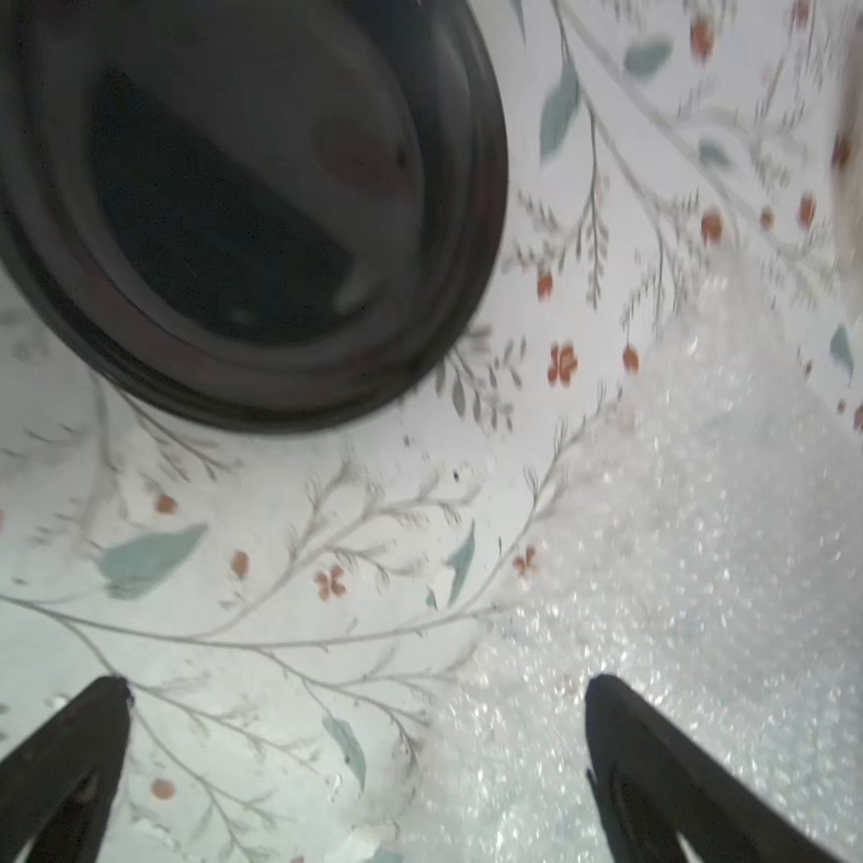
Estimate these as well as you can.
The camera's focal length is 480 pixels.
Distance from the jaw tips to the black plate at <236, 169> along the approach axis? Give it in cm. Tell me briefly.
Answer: About 8.9 cm, forward only.
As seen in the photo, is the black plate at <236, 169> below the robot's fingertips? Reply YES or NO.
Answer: NO.
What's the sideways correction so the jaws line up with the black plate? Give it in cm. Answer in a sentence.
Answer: I'd say 4.0 cm left.
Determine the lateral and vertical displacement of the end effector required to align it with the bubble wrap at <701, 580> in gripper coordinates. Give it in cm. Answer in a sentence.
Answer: You'd move 15.3 cm right and 7.5 cm down.
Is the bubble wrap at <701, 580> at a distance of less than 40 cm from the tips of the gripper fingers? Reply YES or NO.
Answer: YES
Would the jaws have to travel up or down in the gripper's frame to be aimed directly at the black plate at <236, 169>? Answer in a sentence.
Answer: Go up.
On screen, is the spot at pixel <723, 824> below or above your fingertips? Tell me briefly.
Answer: The spot at pixel <723, 824> appears below the fingertips in the camera image.
